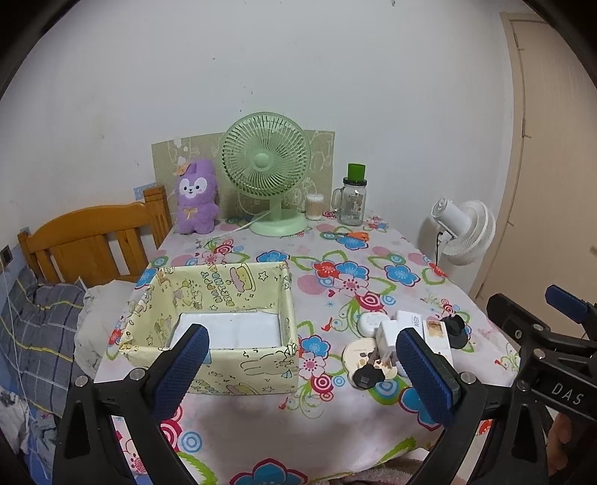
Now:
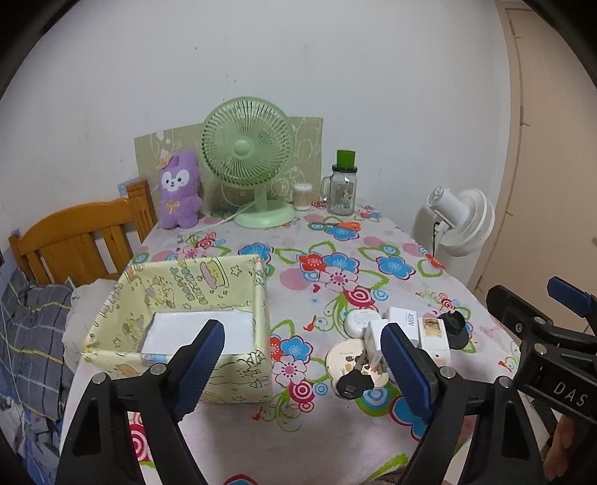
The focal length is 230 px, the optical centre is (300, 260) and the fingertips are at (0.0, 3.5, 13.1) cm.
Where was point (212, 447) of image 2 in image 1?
[244, 434]
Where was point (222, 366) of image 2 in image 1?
[262, 357]
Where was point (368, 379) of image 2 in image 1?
[379, 373]
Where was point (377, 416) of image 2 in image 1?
[388, 405]
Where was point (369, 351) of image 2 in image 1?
[380, 349]
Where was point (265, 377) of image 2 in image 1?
[296, 368]
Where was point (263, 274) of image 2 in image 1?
[289, 280]
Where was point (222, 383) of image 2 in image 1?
[258, 374]
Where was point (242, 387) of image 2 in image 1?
[274, 377]
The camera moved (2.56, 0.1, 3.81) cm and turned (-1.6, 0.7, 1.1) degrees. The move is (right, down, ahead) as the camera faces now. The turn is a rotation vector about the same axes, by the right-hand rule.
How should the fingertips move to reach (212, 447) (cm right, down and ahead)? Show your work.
In image 1: (244, 434)
Lens distortion: too large to triangulate
Estimated depth ≈ 16.3 cm
Right of the camera ≈ -9.0 cm
Down from the camera ≈ 19.0 cm
From the fingertips = (right, down, depth) - fingertips = (-9.0, 19.0, 16.3) - (0.0, 3.5, 13.1) = (-9.0, 15.5, 3.2) cm
If I closed now, would that point be between the fingertips? no
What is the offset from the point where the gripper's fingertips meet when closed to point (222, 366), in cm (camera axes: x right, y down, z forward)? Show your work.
In image 1: (262, 357)
Lens distortion: too large to triangulate
Estimated depth ≈ 15.9 cm
Right of the camera ≈ -6.1 cm
Down from the camera ≈ 8.3 cm
From the fingertips = (right, down, depth) - fingertips = (-6.1, 8.3, 15.9) - (0.0, 3.5, 13.1) = (-6.1, 4.8, 2.8) cm
If I closed now, would that point be between the fingertips? no
